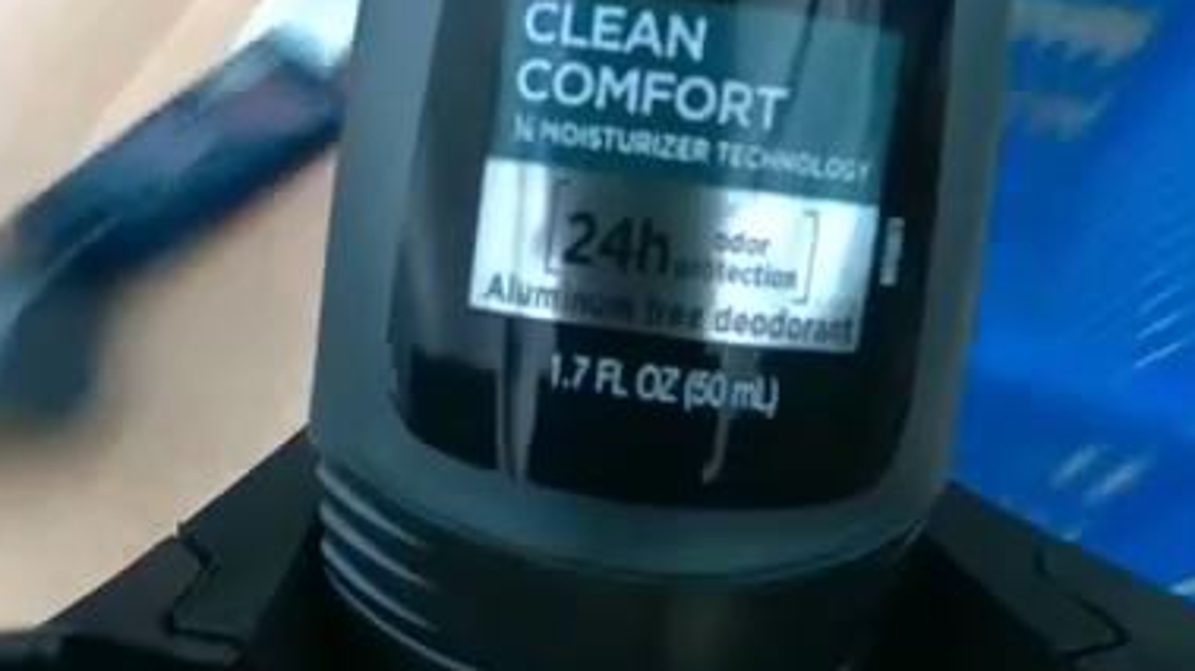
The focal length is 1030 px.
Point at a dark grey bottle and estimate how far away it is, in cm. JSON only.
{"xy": [682, 77], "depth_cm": 6.0}
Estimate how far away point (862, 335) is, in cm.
6.4
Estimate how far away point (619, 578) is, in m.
0.064
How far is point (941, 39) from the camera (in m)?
0.062
